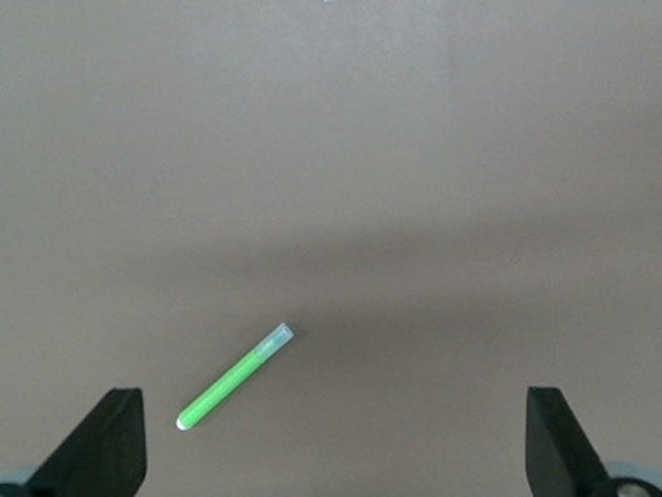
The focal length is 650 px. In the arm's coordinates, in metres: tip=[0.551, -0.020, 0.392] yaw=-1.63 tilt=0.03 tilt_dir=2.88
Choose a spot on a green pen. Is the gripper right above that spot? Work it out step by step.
Green pen: pixel (248, 365)
Going straight down, the gripper lands at: (369, 173)
Offset right in the image: about -0.109 m
Offset up in the image: about -0.169 m
Image right, in the arm's axes = (cos(yaw), sin(yaw)) = (cos(-1.63), sin(-1.63)) = (-0.059, -0.998)
Image up, in the arm's axes = (-sin(yaw), cos(yaw)) = (0.998, -0.059)
Move = offset right * image right + offset up * image up = -0.109 * (-0.059, -0.998) + (-0.169) * (0.998, -0.059) = (-0.162, 0.119) m
Goal = tip + move = (0.551, -0.020) + (-0.162, 0.119) = (0.389, 0.099) m
Length of the move = sqrt((-0.162)^2 + 0.119^2) = 0.201 m
Lined up (within 0.02 m)? 0.201 >= 0.02, so no
